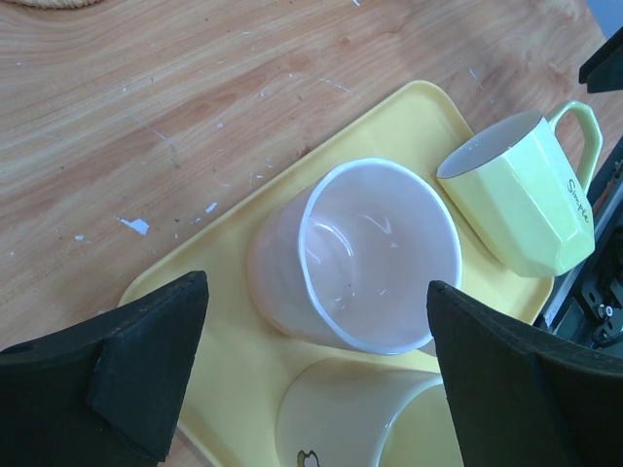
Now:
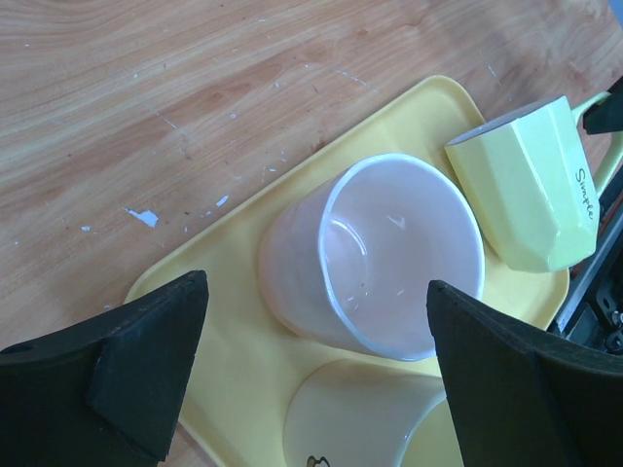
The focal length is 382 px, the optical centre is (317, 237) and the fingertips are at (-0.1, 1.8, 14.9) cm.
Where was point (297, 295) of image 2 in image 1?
[282, 296]
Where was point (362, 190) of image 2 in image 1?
[344, 193]
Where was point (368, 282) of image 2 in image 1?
[355, 283]
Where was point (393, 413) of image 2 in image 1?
[377, 406]
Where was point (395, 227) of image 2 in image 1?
[379, 229]
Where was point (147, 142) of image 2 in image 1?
[137, 153]
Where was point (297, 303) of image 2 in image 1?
[283, 303]
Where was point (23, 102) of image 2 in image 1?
[16, 118]
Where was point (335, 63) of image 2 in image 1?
[318, 72]
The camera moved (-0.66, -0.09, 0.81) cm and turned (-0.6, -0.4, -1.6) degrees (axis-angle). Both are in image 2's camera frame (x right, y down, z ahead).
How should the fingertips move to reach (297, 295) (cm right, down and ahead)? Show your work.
In image 1: (282, 296)
Lens distortion: small
Without the rotation = (282, 296) rotated by (0.6, 0.4, 1.6) degrees = (283, 291)
Shift in x = 283 − 297 = -14 px
Pixels from centre = 283 − 317 = -34 px
Depth = (focal length × move right − pixels from centre × move ahead) / shift = (382 × (-0.66) − (-34) × 0.81) / (-14) = (-252.12 − (-27.54)) / (-14) = -224.58 / (-14) = 16.0 cm
Right of the camera = (x − centre x) × depth / focal length = (297 − 317) × 16.0 / 382 = -0.8 cm
Down from the camera = (y − centre y) × depth / focal length = (295 − 237) × 16.0 / 382 = 2.4 cm
From the fingertips = (right, down, depth) − fingertips = (-0.8, 2.4, 16.0) − (-0.1, 1.8, 14.9) = (-0.7, 0.6, 1.1) cm
Between the fingers? maybe
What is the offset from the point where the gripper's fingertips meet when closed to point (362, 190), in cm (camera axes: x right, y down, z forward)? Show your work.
In image 1: (344, 193)
Lens distortion: small
Without the rotation = (344, 193) rotated by (0.6, 0.4, 1.6) degrees = (348, 190)
Shift in x = 348 − 362 = -14 px
Pixels from centre = 348 − 317 = 31 px
Depth = (focal length × move right − pixels from centre × move ahead) / shift = (382 × (-0.66) − 31 × 0.81) / (-14) = (-252.12 − 25.11) / (-14) = -277.23 / (-14) = 19.8 cm
Right of the camera = (x − centre x) × depth / focal length = (362 − 317) × 19.8 / 382 = 2.3 cm
Down from the camera = (y − centre y) × depth / focal length = (190 − 237) × 19.8 / 382 = -2.4 cm
From the fingertips = (right, down, depth) − fingertips = (2.3, -2.4, 19.8) − (-0.1, 1.8, 14.9) = (2.4, -4.2, 4.9) cm
Between the fingers? no
